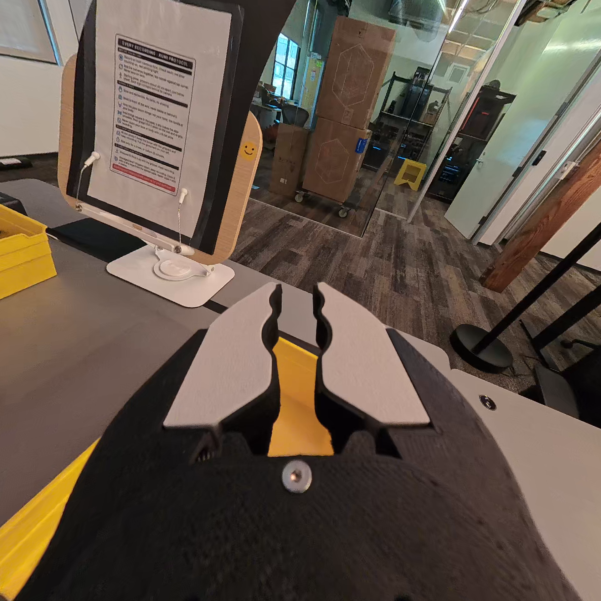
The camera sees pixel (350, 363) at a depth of 8.1 centimeters.
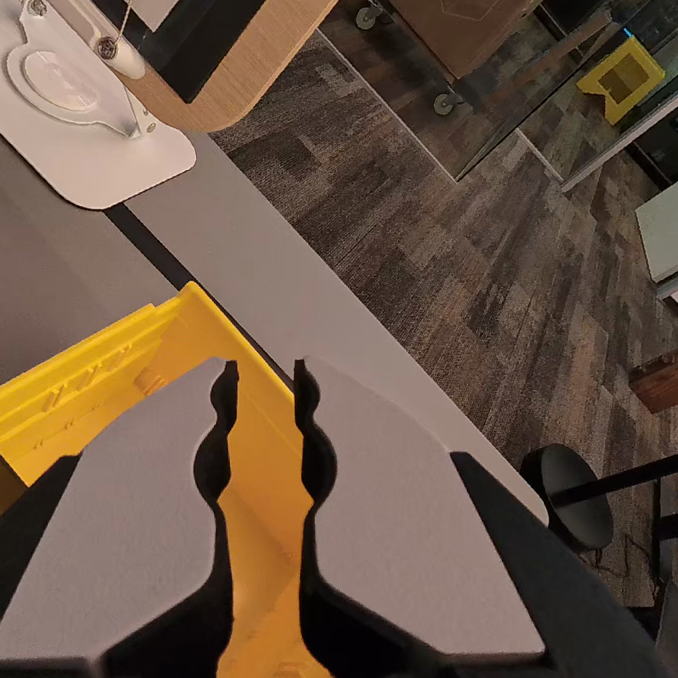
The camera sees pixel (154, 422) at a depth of 9.9 centimeters.
